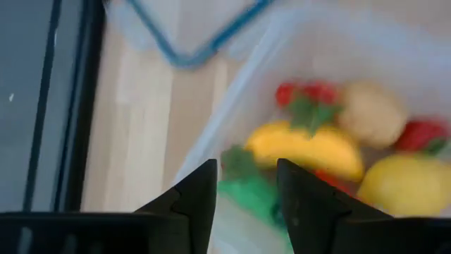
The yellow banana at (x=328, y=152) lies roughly 78 millimetres from the fingertips.
